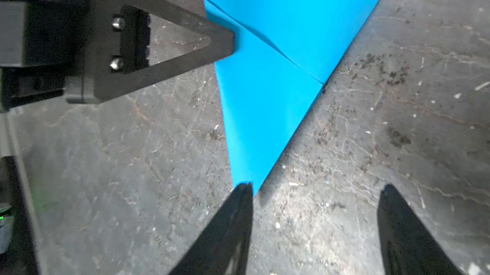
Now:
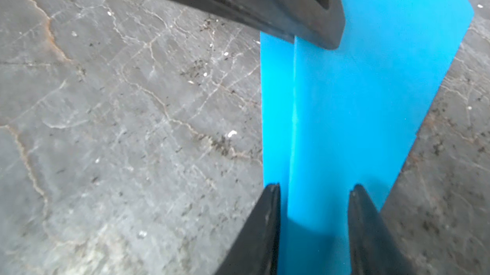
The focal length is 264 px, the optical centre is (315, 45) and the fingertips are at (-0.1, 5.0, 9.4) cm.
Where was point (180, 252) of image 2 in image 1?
[209, 190]
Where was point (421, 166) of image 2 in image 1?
[315, 105]
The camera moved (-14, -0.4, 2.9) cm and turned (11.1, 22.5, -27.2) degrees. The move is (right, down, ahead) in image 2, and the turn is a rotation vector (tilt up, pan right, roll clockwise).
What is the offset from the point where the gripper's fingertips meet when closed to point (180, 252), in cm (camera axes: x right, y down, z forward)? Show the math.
In image 1: (209, 190)
Lens distortion: small
With the camera's turn undone = (209, 190) rotated by (-11.1, -22.5, 27.2) degrees = (-88, 203)
Disparity in x = -88 - 180 = -268 px
Pixels from centre = -88 - 315 = -403 px
Depth = (focal length * move right - pixels from centre * move ahead) / disparity = (264 * (-14) - (-403) * 2.9) / (-268) = (-3696 - (-1168.7)) / (-268) = -2527.3 / (-268) = 9.4 cm
Right of the camera ≈ -4.8 cm
Down from the camera ≈ 7.0 cm
From the fingertips = (right, down, depth) - fingertips = (-4.8, 7.0, 9.4) - (-0.1, 5.0, 9.4) = (-4.7, 2.0, 0.0) cm
Is that point where the fingertips would close? maybe
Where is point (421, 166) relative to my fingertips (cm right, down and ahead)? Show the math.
In image 1: (315, 105)
Lens distortion: small
With the camera's turn undone = (315, 105) rotated by (-11.1, -22.5, 27.2) degrees = (158, 135)
Disparity in x = 158 - 421 = -263 px
Pixels from centre = 158 - 315 = -157 px
Depth = (focal length * move right - pixels from centre * move ahead) / disparity = (264 * (-14) - (-157) * 2.9) / (-263) = (-3696 - (-455.3)) / (-263) = -3240.7 / (-263) = 12.3 cm
Right of the camera ≈ 5.0 cm
Down from the camera ≈ 5.3 cm
From the fingertips = (right, down, depth) - fingertips = (5.0, 5.3, 12.3) - (-0.1, 5.0, 9.4) = (5.1, 0.3, 2.9) cm
Is that point where the fingertips would close? no
